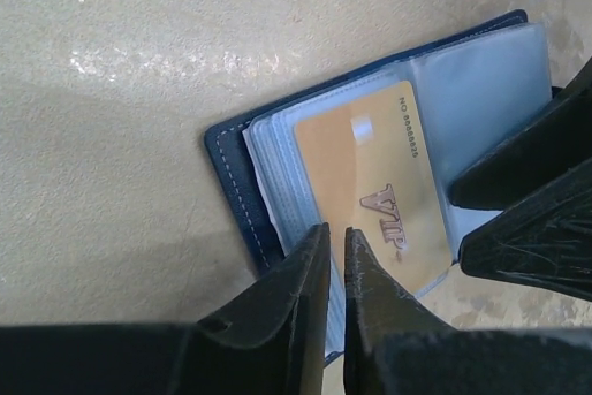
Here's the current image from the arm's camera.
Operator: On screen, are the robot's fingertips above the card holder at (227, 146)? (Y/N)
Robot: N
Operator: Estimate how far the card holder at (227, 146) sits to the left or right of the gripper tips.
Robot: Left: 3.5 centimetres
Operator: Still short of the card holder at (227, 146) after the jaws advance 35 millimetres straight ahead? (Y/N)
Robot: N
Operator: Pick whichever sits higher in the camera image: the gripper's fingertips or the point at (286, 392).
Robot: The gripper's fingertips
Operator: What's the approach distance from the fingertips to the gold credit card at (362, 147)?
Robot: About 3.6 centimetres
